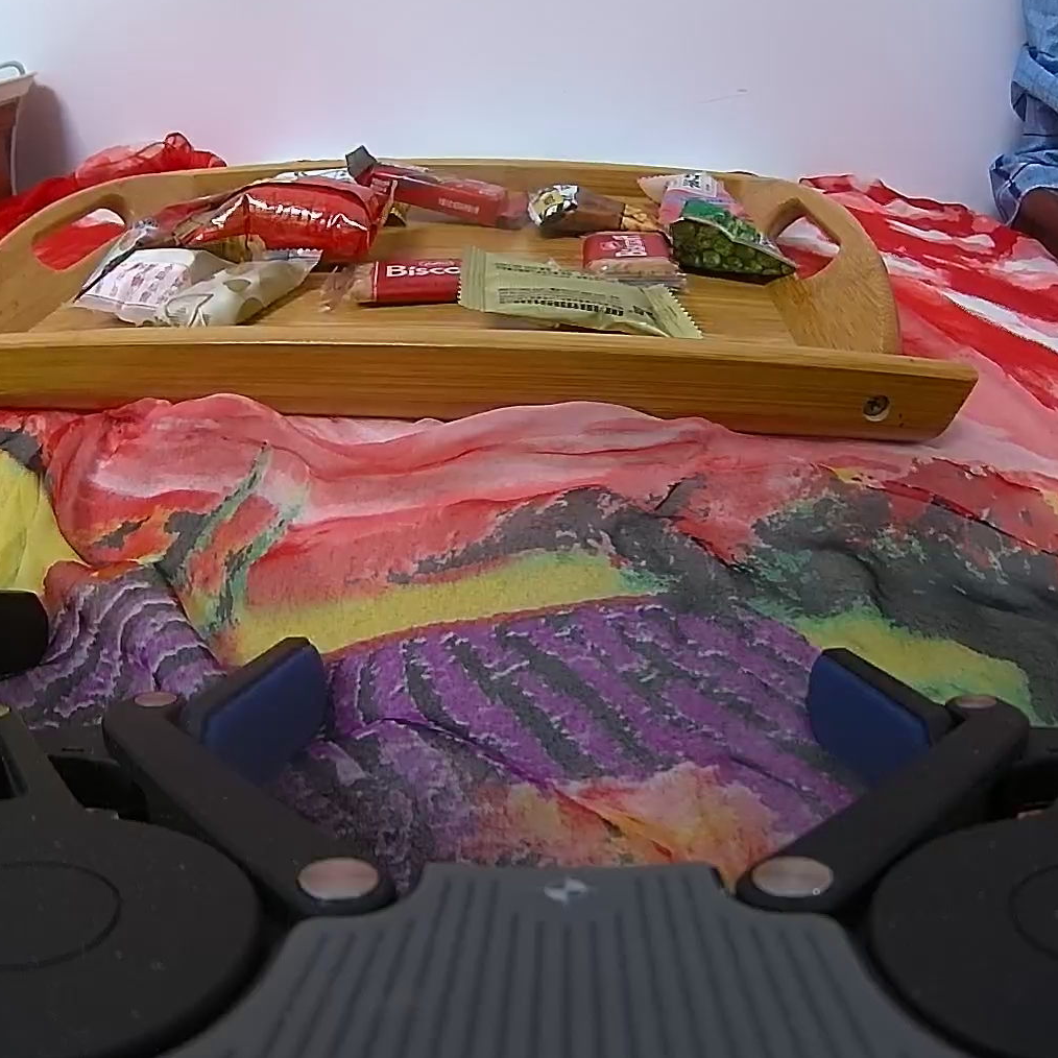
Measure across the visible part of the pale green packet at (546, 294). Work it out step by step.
Actual size ~ 7.9 cm
Edges: (461, 277), (695, 324)
Size in pixels = sqrt((695 - 461)**2 + (324 - 277)**2) = 239 px
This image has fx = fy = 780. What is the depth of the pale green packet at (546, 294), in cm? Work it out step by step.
Distance = focal length * actual size / size in pixels = 780 * 7.9 / 239 = 25.8 cm
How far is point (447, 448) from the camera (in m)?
0.205
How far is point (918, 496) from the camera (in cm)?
20.3
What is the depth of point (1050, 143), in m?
0.539
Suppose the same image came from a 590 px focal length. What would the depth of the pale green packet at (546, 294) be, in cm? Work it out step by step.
Distance = focal length * actual size / size in pixels = 590 * 7.9 / 239 = 19.5 cm
